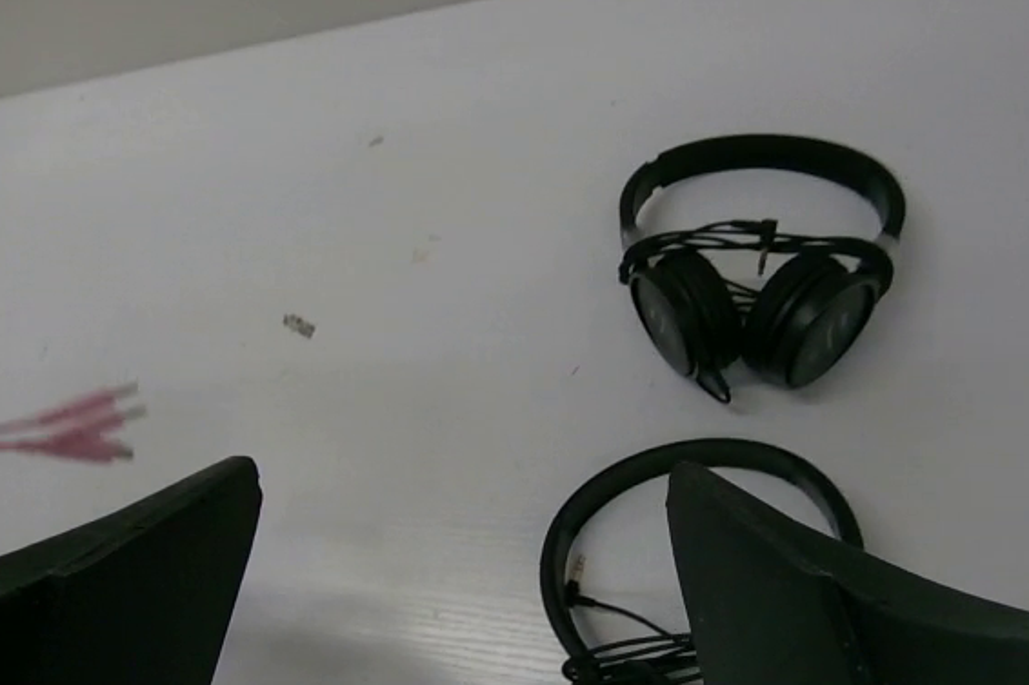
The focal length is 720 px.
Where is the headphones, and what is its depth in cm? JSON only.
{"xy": [791, 327], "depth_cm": 34.0}
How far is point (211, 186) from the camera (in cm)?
60.3
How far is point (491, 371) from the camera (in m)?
0.446
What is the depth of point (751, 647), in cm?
10.2
